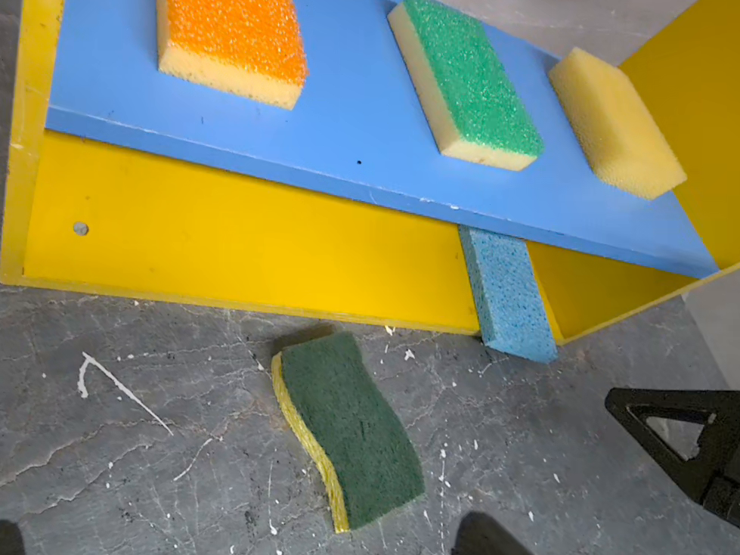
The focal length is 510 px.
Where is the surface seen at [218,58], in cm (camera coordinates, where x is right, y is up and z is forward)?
(-6.8, 9.2, 21.7)

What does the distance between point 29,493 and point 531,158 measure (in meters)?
0.34

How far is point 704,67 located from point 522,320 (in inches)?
9.20

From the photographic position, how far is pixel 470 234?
51.6 centimetres

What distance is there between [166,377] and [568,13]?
0.65 metres

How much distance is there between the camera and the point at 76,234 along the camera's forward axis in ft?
0.94

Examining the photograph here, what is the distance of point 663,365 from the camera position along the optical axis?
26.28 inches

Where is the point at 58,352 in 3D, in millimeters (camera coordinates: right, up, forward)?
(-180, -41, 261)

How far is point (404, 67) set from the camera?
339 millimetres

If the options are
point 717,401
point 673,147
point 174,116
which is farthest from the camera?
point 673,147

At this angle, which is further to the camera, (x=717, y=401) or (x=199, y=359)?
(x=717, y=401)

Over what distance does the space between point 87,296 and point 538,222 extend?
0.924 ft

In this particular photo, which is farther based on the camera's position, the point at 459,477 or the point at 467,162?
the point at 459,477

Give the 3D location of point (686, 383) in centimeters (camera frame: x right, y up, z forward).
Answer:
(33.8, -11.1, 67.9)

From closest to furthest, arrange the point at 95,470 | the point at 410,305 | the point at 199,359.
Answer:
the point at 95,470, the point at 199,359, the point at 410,305

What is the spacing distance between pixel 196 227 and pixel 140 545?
0.19 m

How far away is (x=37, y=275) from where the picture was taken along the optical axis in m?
0.26

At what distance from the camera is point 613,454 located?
1.755ft

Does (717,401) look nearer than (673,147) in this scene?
Yes

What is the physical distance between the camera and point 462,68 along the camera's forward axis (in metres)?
0.34

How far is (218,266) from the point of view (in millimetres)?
344

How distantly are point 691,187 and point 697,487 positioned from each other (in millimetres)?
236

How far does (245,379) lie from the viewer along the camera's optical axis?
13.05 inches
